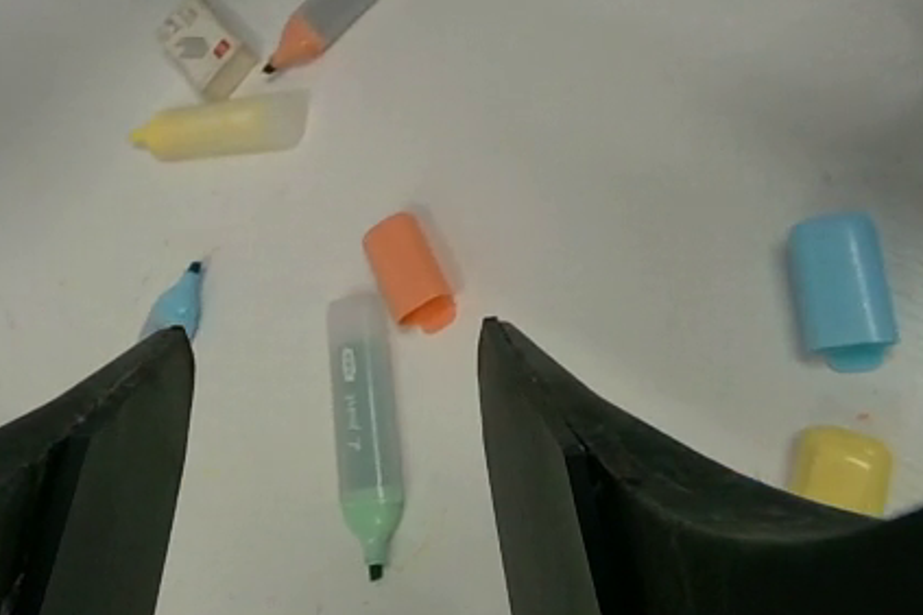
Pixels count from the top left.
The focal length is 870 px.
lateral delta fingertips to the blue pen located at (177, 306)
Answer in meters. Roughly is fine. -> 0.08 meters to the left, more or less.
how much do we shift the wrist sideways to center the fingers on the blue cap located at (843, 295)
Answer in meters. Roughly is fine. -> 0.14 meters to the right, roughly.
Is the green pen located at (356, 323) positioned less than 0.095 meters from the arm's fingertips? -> No
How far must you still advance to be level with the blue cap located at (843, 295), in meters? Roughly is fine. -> About 0.06 meters, forward only.
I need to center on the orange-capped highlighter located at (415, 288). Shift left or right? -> I'm going with right.
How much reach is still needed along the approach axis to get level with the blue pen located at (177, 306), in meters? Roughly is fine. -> Around 0.14 meters forward.
